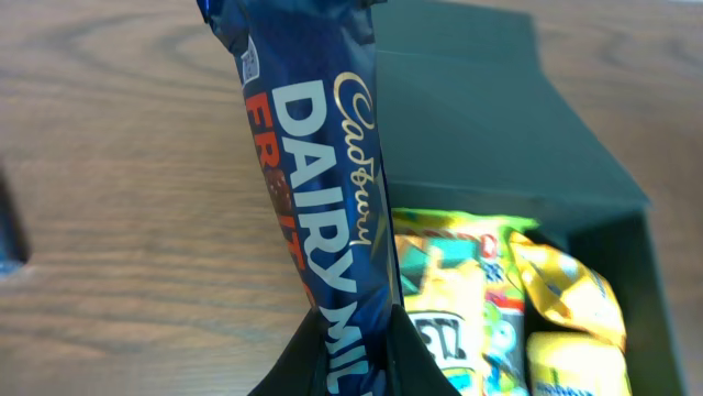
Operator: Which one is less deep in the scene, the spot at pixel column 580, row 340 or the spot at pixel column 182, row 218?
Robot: spot at pixel column 580, row 340
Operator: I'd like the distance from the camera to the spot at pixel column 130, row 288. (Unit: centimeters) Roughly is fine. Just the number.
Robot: 25
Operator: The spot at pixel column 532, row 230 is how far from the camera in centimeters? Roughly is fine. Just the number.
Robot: 28
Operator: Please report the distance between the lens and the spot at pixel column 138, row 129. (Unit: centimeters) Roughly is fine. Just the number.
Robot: 29
